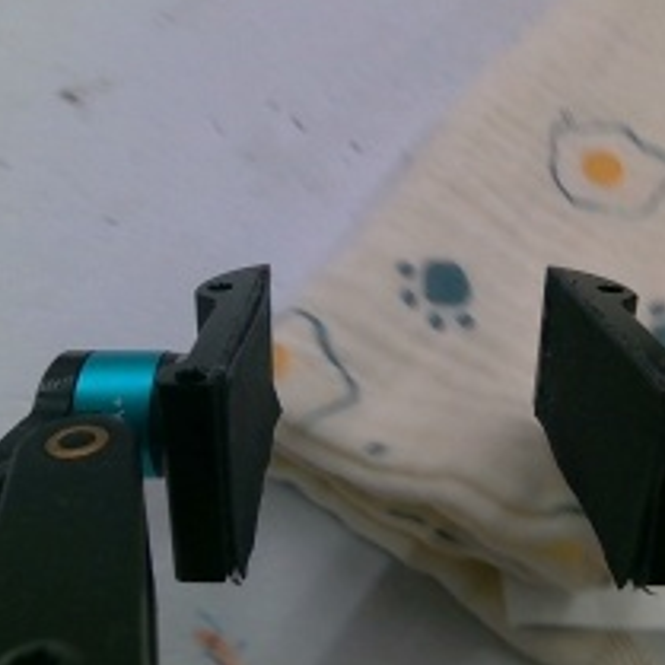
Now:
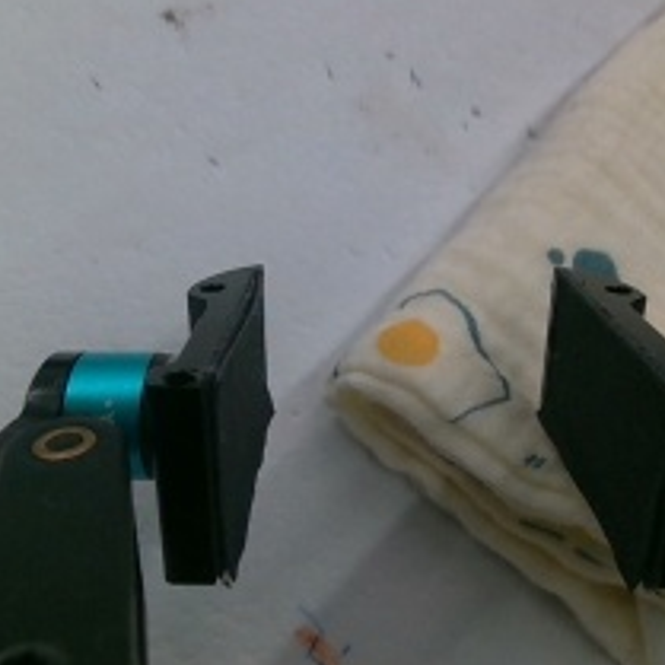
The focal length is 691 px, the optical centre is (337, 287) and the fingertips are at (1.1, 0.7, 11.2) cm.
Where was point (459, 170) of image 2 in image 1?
[341, 201]
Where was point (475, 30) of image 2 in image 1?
[354, 72]
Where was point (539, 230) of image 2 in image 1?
[390, 247]
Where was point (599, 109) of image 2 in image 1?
[448, 134]
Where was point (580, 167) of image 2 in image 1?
[430, 187]
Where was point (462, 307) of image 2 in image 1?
[316, 321]
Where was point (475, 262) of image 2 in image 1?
[333, 281]
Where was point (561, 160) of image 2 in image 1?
[413, 183]
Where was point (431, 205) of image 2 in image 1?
[312, 236]
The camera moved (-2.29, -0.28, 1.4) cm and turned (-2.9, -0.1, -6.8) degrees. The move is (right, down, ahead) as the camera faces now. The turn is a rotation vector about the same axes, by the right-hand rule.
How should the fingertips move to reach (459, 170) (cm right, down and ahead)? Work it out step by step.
In image 1: (341, 201)
Lens distortion: small
With the camera's turn undone = (341, 201) rotated by (2.9, 0.1, 6.8) degrees = (355, 166)
Shift in x = 355 - 459 = -104 px
Pixels from centre = 355 - 337 = 18 px
Depth = (focal length × move right - pixels from centre × move ahead) / shift = (691 × (-2.29) - 18 × 1.4) / (-104) = (-1582.39 - 25.2) / (-104) = -1607.59 / (-104) = 15.5 cm
Right of the camera = (x - centre x) × depth / focal length = (459 - 337) × 15.5 / 691 = 2.7 cm
Down from the camera = (y - centre y) × depth / focal length = (170 - 287) × 15.5 / 691 = -2.6 cm
Offset = (right, down, depth) - fingertips = (2.7, -2.6, 15.5) - (1.1, 0.7, 11.2) = (1.6, -3.3, 4.3) cm
Between the fingers? no
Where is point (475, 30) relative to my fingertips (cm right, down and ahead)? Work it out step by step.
In image 1: (354, 72)
Lens distortion: small
With the camera's turn undone = (354, 72) rotated by (2.9, 0.1, 6.8) degrees = (383, 37)
Shift in x = 383 - 475 = -92 px
Pixels from centre = 383 - 337 = 46 px
Depth = (focal length × move right - pixels from centre × move ahead) / shift = (691 × (-2.29) - 46 × 1.4) / (-92) = (-1582.39 - 64.4) / (-92) = -1646.79 / (-92) = 17.9 cm
Right of the camera = (x - centre x) × depth / focal length = (475 - 337) × 17.9 / 691 = 3.6 cm
Down from the camera = (y - centre y) × depth / focal length = (30 - 287) × 17.9 / 691 = -6.7 cm
Offset = (right, down, depth) - fingertips = (3.6, -6.7, 17.9) - (1.1, 0.7, 11.2) = (2.5, -7.4, 6.7) cm
Between the fingers? no
